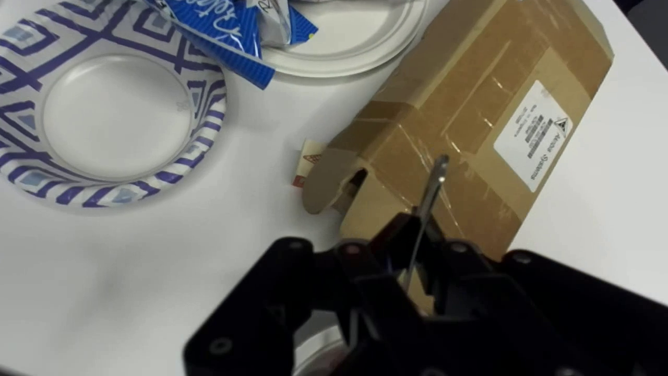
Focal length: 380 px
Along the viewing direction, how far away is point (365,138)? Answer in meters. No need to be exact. 0.24 m from the camera.
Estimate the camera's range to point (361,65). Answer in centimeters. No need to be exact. Estimated at 32 cm.
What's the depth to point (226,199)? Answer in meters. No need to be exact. About 0.28 m.
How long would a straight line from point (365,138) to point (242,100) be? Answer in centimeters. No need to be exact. Somewhere around 12 cm.
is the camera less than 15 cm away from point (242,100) no
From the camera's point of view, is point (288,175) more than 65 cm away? no
